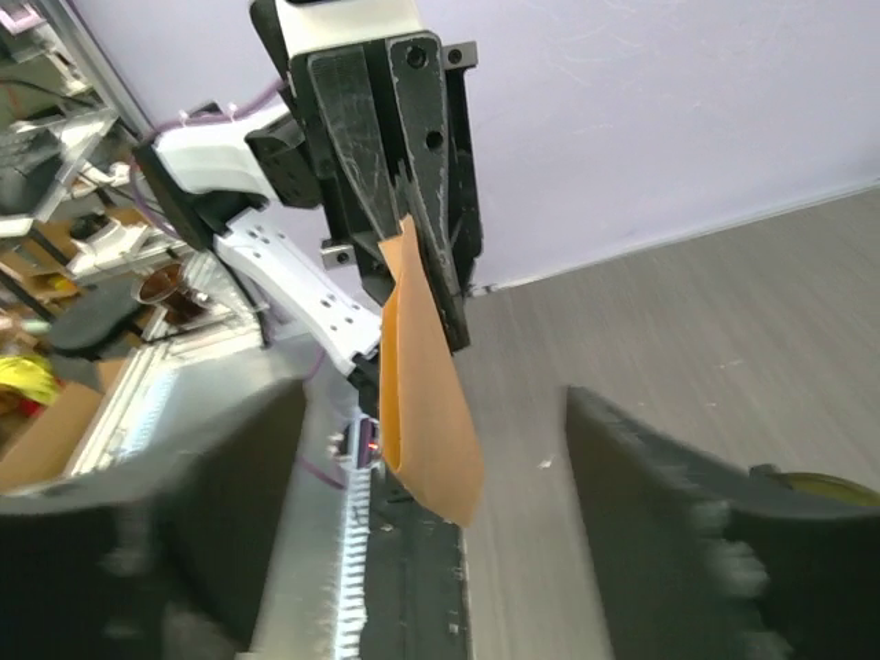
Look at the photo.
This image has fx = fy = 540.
Please find the distance between the paper at column 414, row 392 and the gripper's fingertips.
15mm
